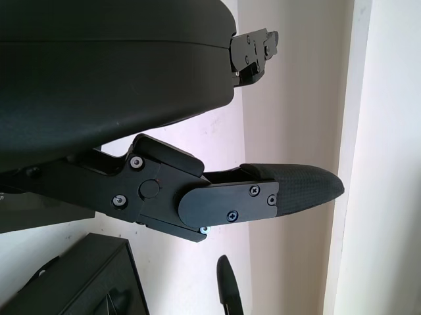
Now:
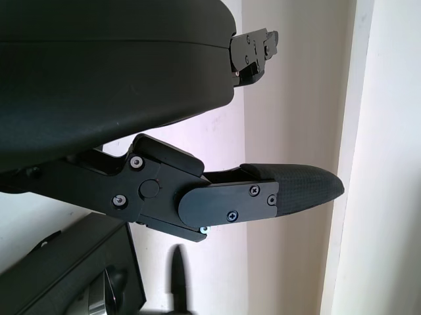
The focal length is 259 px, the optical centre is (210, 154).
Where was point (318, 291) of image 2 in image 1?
[322, 286]
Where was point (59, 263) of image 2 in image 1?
[59, 295]
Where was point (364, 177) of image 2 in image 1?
[365, 172]
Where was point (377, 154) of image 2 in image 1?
[378, 149]
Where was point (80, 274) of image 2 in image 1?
[81, 305]
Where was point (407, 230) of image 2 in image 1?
[409, 223]
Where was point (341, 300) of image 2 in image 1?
[344, 293]
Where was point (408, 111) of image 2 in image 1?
[408, 105]
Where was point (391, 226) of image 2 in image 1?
[392, 219]
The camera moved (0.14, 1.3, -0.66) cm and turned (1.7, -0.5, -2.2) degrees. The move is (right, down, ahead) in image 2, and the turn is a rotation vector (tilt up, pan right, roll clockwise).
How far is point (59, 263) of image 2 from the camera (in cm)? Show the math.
In image 1: (59, 295)
Lens distortion: small
Without the rotation = (59, 295) rotated by (-1.7, 0.5, 2.2) degrees = (54, 298)
Parallax in y = 298 - 263 = 35 px
Pixels from centre = 298 - 154 = 144 px
Depth = (focal length × move down - pixels from centre × move ahead) / parallax = (259 × 1.3 - 144 × (-0.66)) / 35 = (336.7 - (-95.04)) / 35 = 431.74 / 35 = 12.3 cm
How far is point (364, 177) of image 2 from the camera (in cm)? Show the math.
In image 1: (365, 172)
Lens distortion: small
Without the rotation = (365, 172) rotated by (-1.7, 0.5, 2.2) degrees = (368, 186)
Parallax in y = 186 - 177 = 9 px, too small to triangulate
Depth ≈ 39.8 cm
